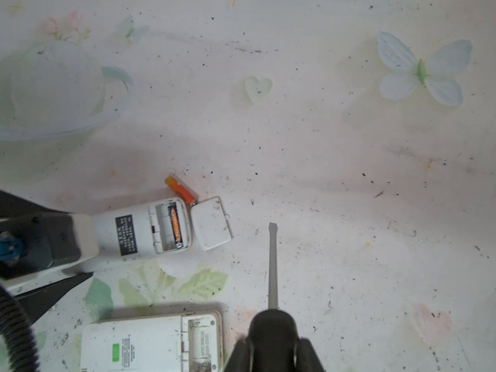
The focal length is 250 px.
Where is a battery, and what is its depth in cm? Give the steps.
Location: (173, 207)
Opposite edges: (171, 204), (179, 248)
Size in pixels = √((179 - 171)² + (248 - 204)²) = 45 px
Actual size ≈ 4.5 cm
Depth = focal length × actual size / size in pixels = 250 × 4.5 / 45 = 25.0 cm
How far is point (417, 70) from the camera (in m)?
0.281
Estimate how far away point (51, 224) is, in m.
0.156
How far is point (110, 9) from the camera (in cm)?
34.4
